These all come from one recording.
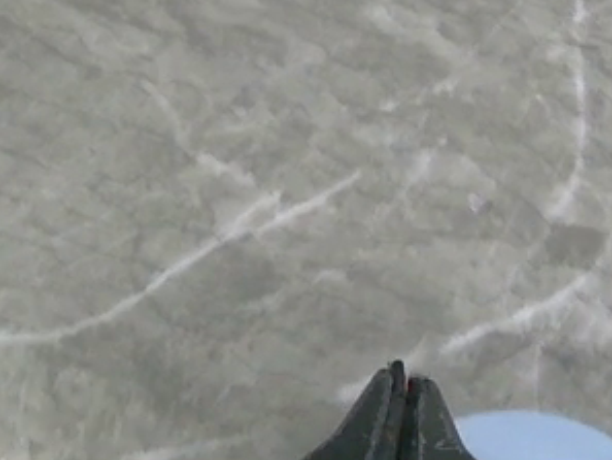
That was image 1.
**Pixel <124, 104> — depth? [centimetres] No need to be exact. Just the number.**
19

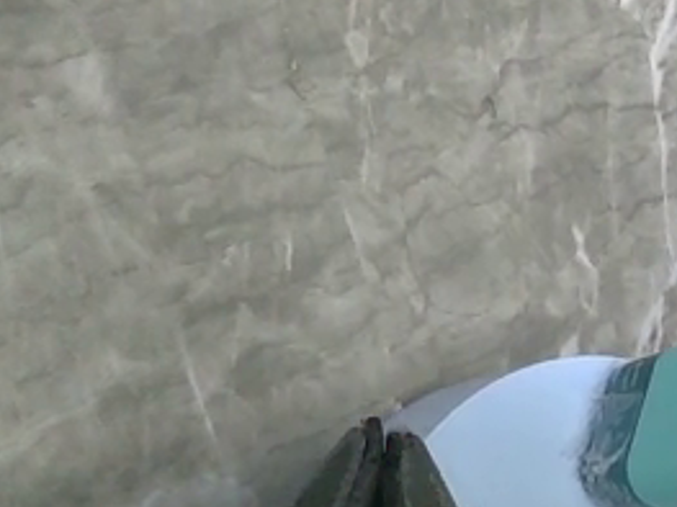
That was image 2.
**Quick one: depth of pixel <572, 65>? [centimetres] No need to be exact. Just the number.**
23

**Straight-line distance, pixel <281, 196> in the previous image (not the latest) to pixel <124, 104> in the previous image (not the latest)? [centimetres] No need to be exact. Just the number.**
4

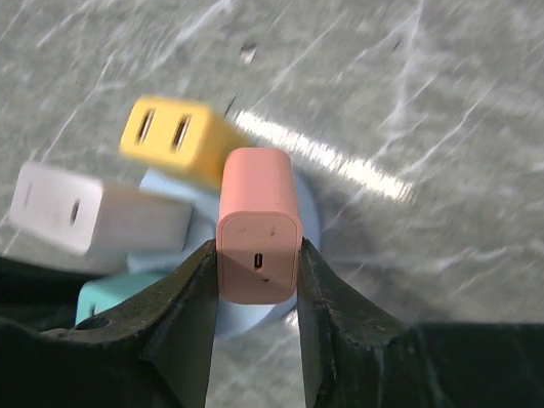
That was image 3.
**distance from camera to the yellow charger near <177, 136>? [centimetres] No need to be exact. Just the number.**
15

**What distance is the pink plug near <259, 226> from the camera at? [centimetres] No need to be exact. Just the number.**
13

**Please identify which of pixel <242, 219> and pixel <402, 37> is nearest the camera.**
pixel <242, 219>

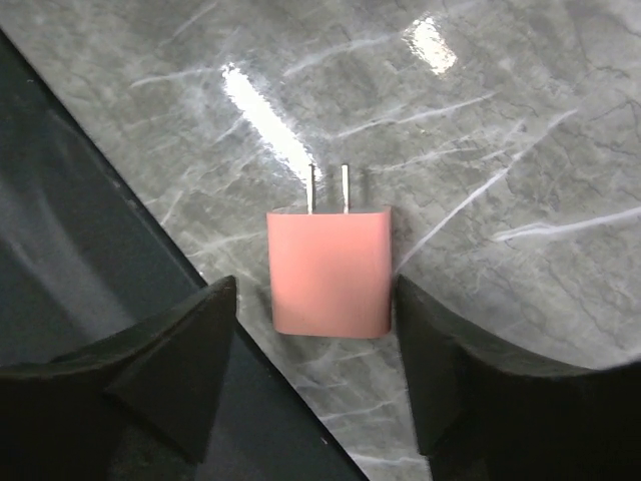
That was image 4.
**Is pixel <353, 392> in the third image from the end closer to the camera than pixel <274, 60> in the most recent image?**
No

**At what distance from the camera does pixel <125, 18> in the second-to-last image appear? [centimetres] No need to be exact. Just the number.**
28

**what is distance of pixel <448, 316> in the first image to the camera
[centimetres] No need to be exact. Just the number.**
19

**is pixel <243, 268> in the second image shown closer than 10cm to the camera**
No

